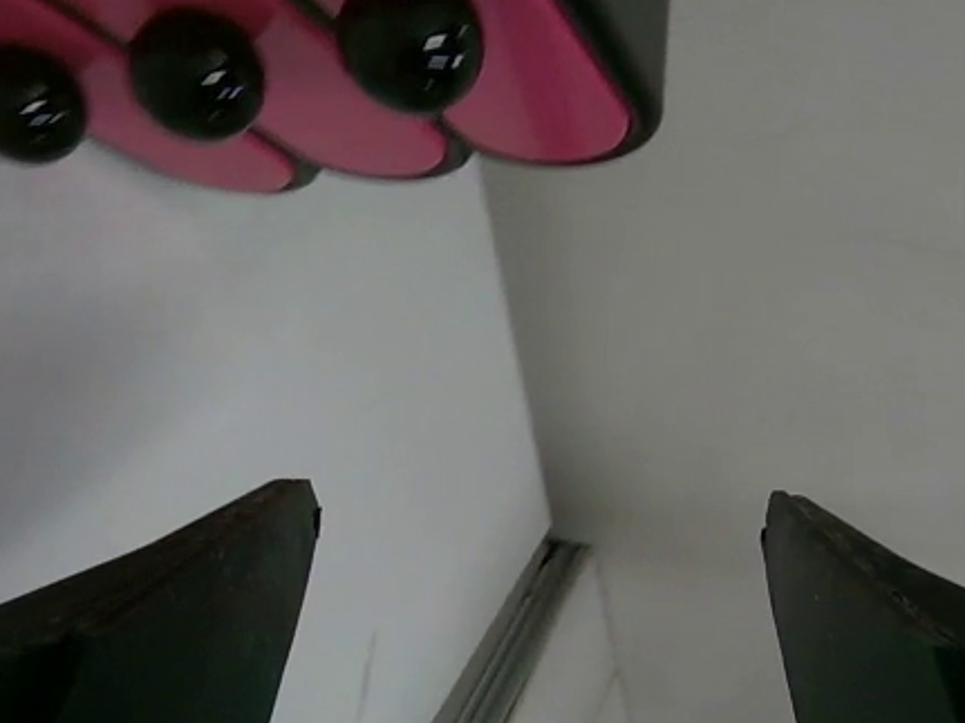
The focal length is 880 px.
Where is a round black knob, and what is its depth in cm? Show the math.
Pixel: (406, 30)
Endpoints: (339, 39), (482, 39)
Apparent size = 482 - 339 = 143 px
Real size ≈ 2.9 cm
Depth = focal length × real size / apparent size = 880 × 2.9 / 143 = 17.8 cm
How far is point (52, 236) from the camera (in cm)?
27.0
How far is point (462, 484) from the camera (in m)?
0.521
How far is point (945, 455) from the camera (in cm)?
57.3
